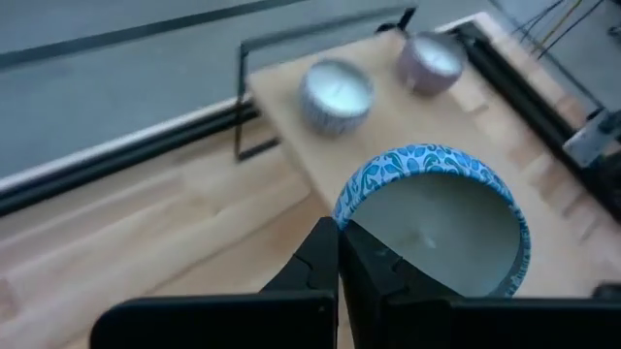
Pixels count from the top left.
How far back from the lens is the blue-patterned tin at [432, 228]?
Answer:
The depth is 117 millimetres.
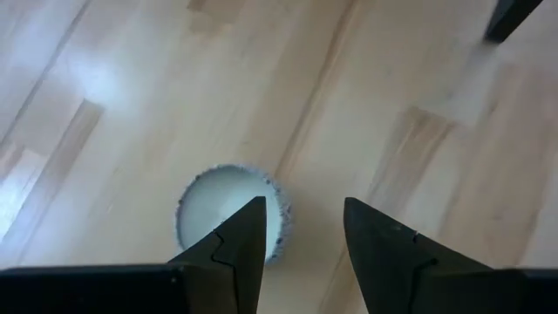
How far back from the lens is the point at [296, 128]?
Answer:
The depth is 180 millimetres.
